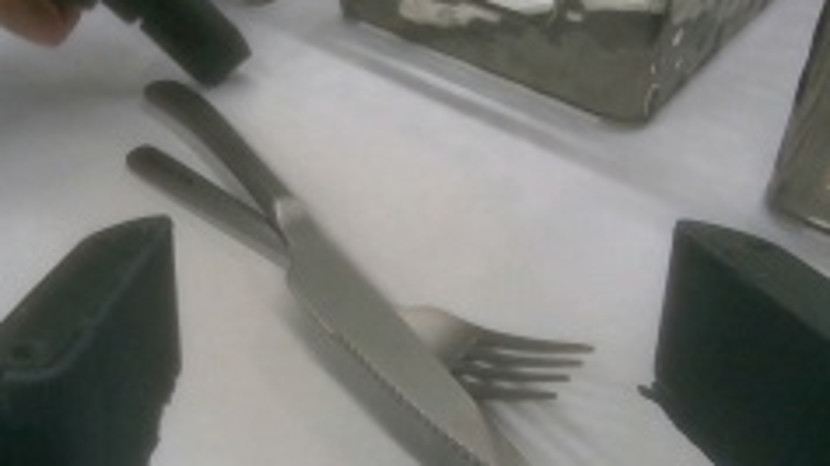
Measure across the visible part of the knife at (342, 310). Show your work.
Real size ≈ 2.0 cm
Endpoints: (323, 328), (373, 283)
Apparent size = √((373 - 323)² + (328 - 283)²) = 67 px
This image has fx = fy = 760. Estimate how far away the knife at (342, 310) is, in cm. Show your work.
Depth = focal length × real size / apparent size = 760 × 2.0 / 67 = 22.7 cm
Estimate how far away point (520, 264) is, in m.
0.23
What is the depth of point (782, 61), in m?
0.28
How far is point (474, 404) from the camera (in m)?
0.20
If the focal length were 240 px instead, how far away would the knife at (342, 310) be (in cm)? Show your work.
Depth = focal length × real size / apparent size = 240 × 2.0 / 67 = 7.2 cm
